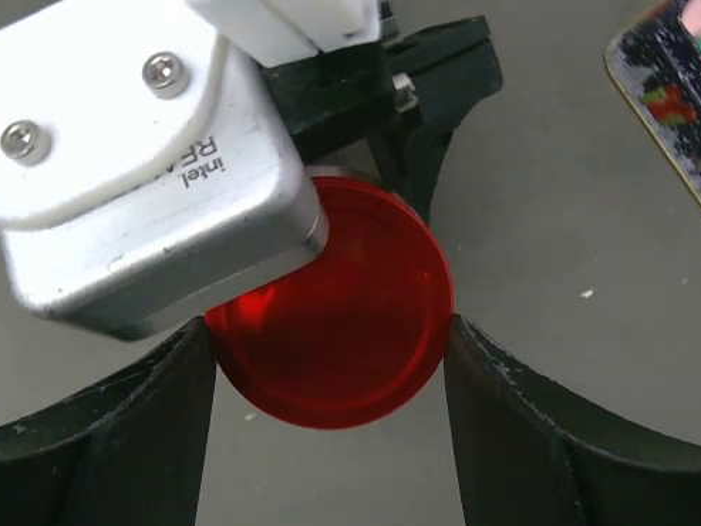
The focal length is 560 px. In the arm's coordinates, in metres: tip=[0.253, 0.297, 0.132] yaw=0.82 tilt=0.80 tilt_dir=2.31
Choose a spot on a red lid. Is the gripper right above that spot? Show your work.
Red lid: pixel (339, 341)
Spot straight below the gripper: (332, 330)
Error right in the picture: about 0.000 m
Error up in the picture: about -0.001 m
Picture right, in the arm's axes = (cos(yaw), sin(yaw)) = (cos(0.82), sin(0.82)) = (0.682, 0.731)
Picture up, in the arm's axes = (-sin(yaw), cos(yaw)) = (-0.731, 0.682)
Move = error right * picture right + error up * picture up = 0.000 * (0.682, 0.731) + (-0.001) * (-0.731, 0.682) = (0.001, -0.001) m
Goal = tip + move = (0.253, 0.297) + (0.001, -0.001) = (0.254, 0.296) m
Length of the move = sqrt(0.001^2 + (-0.001)^2) = 0.001 m
Lined up (within 0.02 m)? 0.001 < 0.02, so yes
